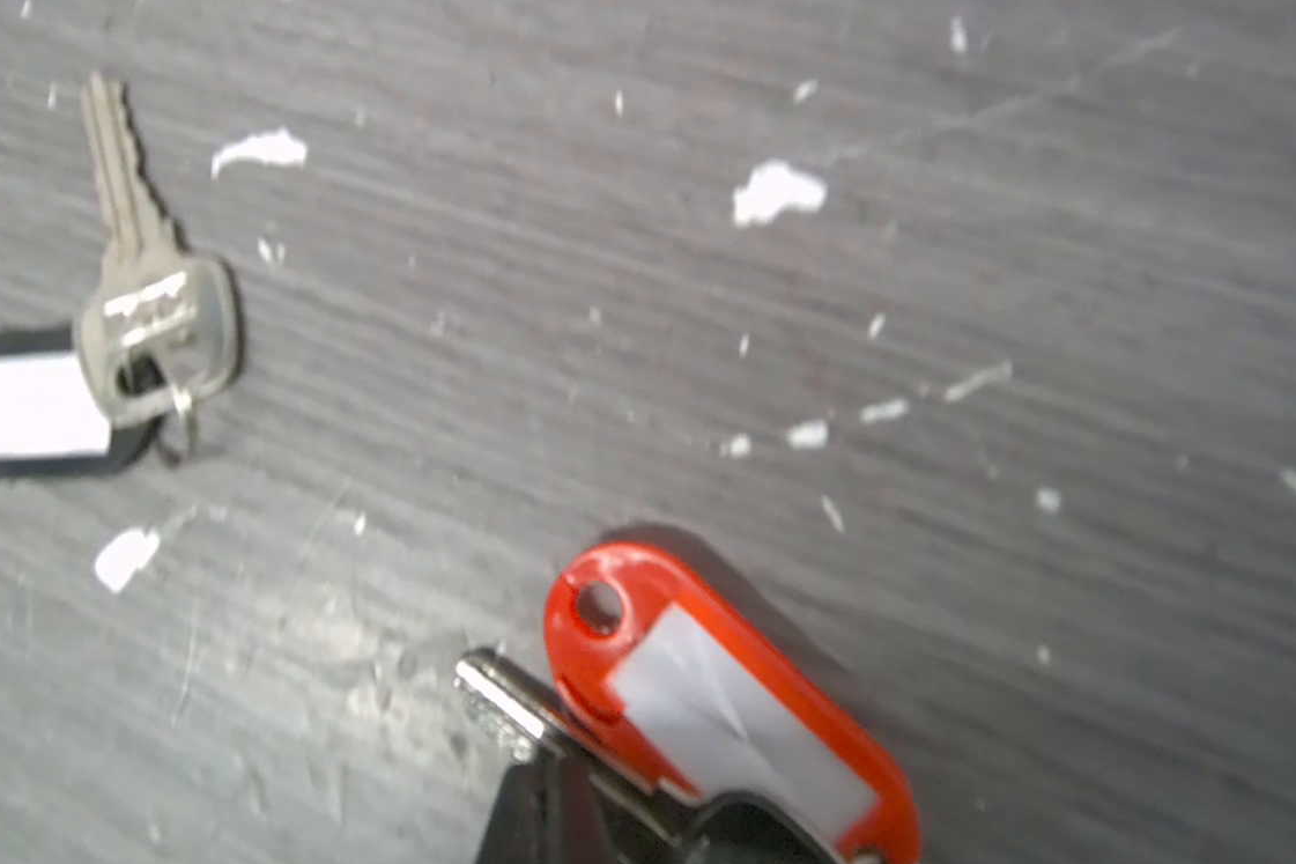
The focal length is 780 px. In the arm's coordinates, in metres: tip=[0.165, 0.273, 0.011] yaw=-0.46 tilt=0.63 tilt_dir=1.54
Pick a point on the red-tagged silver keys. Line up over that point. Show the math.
Red-tagged silver keys: pixel (724, 714)
Where the gripper would land: (567, 793)
Gap right in the image ≈ 0.020 m
Gap up in the image ≈ 0.013 m
Image right, in the arm's axes = (cos(yaw), sin(yaw)) = (cos(-0.46), sin(-0.46)) = (0.896, -0.444)
Image up, in the arm's axes = (-sin(yaw), cos(yaw)) = (0.444, 0.896)
Move = gap right × image right + gap up × image up = 0.020 × (0.896, -0.444) + 0.013 × (0.444, 0.896) = (0.024, 0.003) m
Goal = tip + move = (0.165, 0.273) + (0.024, 0.003) = (0.189, 0.276) m
Length of the move = √(0.024² + 0.003²) = 0.024 m
Lined up before moving (within 0.02 m)? 0.024 ≥ 0.02, so no
